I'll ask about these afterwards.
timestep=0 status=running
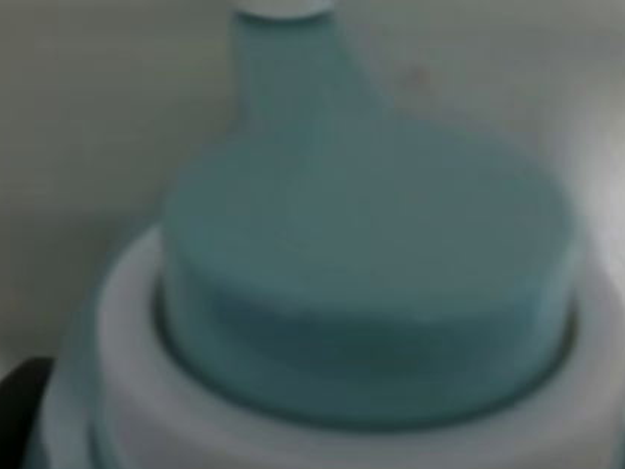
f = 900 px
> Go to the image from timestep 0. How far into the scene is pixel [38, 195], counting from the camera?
Looks like 12.4 cm.
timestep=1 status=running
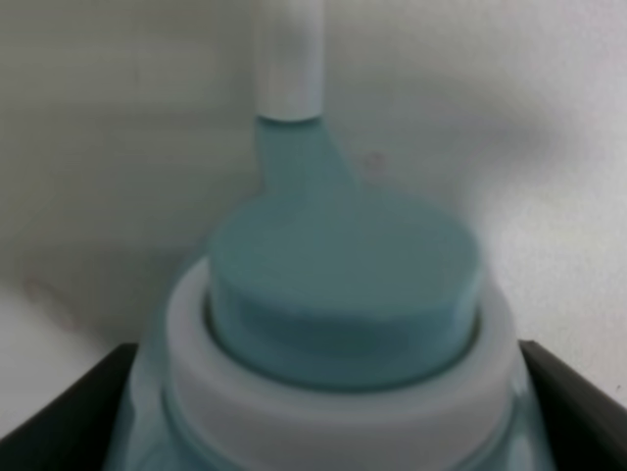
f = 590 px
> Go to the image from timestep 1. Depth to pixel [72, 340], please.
Roughly 13.7 cm from the viewpoint.
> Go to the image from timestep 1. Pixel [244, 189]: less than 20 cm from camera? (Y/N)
Y.
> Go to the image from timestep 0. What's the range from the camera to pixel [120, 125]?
11.8 cm from the camera.
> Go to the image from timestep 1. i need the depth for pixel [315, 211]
Depth: 11.9 cm.
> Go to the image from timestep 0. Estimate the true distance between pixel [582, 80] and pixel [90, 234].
6.9 cm or so.
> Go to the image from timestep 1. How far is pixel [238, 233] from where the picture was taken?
Looks like 12.2 cm.
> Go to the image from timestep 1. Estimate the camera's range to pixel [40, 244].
Maybe 12.5 cm.
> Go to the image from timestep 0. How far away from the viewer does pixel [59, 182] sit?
Its depth is about 12.2 cm.
